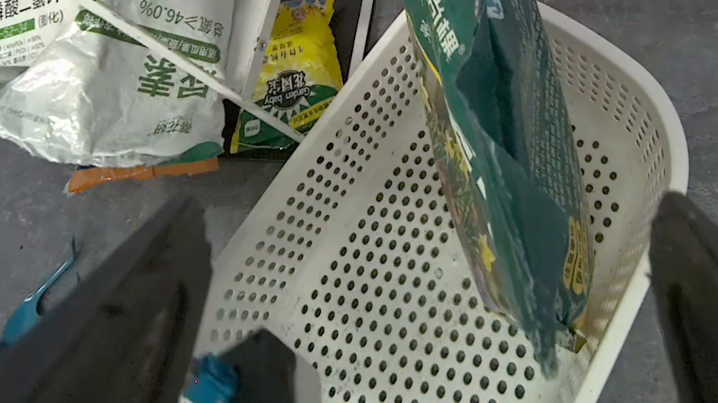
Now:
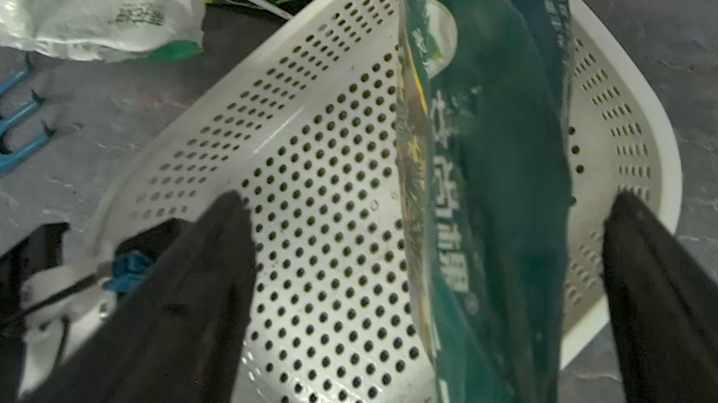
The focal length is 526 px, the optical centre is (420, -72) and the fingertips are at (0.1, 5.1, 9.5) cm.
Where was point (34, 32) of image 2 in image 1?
[91, 148]
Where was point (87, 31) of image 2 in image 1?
[131, 143]
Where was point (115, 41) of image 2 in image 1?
[153, 149]
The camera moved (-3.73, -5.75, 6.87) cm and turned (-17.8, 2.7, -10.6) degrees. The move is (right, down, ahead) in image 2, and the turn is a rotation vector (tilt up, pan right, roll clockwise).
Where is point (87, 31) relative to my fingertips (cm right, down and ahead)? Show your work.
Match in image 1: (131, 143)
Lens distortion: small, but non-square pixels can throw off triangulation
Depth by eye: about 23.8 cm
Right of the camera: about -15.1 cm
Down from the camera: about 4.4 cm
Offset = (right, down, depth) - fingertips = (-15.1, 4.4, 23.8) - (0.1, 5.1, 9.5) = (-15.2, -0.7, 14.3) cm
Is that point where the fingertips would close? no
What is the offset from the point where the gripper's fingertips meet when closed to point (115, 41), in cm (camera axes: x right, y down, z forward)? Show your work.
Match in image 1: (153, 149)
Lens distortion: small, but non-square pixels can throw off triangulation
Depth by eye: about 24.0 cm
Right of the camera: about -14.0 cm
Down from the camera: about 4.8 cm
Offset = (right, down, depth) - fingertips = (-14.0, 4.8, 24.0) - (0.1, 5.1, 9.5) = (-14.1, -0.3, 14.5) cm
Is that point where the fingertips would close? no
